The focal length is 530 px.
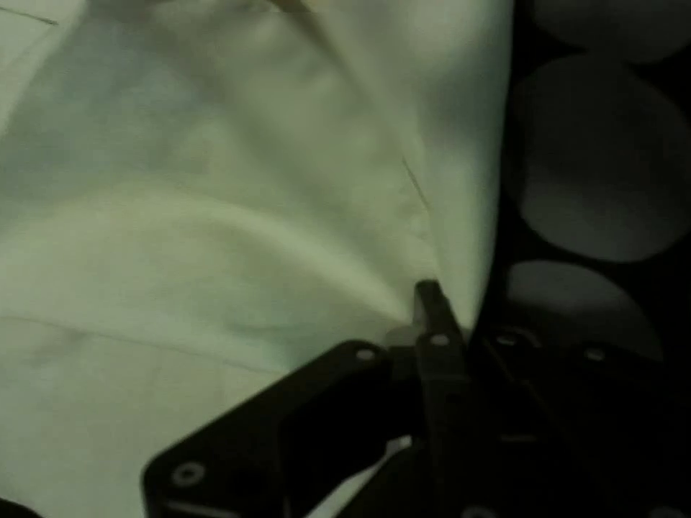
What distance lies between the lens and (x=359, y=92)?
6.70 inches

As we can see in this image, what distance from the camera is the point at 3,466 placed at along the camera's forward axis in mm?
370

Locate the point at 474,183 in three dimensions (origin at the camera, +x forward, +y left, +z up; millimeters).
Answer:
(147, -36, 21)

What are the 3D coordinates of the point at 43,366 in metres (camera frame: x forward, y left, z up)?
(0.311, 0.178, -0.064)

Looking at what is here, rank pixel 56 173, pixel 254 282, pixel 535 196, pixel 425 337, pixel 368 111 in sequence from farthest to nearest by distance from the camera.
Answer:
pixel 56 173, pixel 254 282, pixel 368 111, pixel 535 196, pixel 425 337

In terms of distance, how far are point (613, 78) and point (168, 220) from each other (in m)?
0.162

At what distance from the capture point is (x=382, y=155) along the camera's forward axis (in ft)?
0.566

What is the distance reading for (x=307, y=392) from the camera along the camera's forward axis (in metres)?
0.106

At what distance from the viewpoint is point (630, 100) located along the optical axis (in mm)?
128

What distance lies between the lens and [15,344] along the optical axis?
0.311m

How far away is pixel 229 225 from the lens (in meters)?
0.201

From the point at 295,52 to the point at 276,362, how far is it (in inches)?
4.34

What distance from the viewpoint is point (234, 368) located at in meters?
0.231

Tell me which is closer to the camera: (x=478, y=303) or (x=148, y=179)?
(x=478, y=303)

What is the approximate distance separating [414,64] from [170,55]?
0.097 m

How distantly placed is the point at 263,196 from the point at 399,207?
0.170 feet

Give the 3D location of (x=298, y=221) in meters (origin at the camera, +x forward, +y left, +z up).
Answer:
(0.189, 0.017, 0.013)

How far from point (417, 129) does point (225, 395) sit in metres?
0.152

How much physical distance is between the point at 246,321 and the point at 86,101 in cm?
10.7

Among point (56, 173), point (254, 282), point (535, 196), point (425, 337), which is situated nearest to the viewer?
point (425, 337)

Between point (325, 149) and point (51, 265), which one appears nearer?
point (325, 149)

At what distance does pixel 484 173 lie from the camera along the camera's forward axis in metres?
0.146

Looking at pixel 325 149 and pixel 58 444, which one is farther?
pixel 58 444
